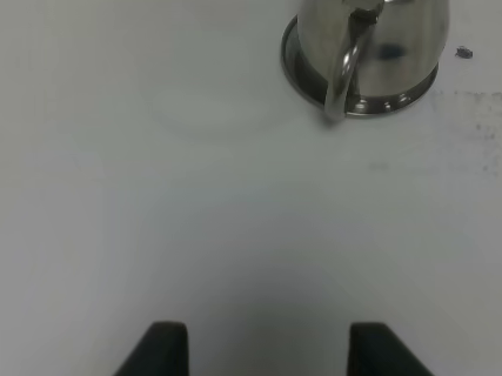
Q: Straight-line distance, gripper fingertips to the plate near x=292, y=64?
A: 318 mm away.
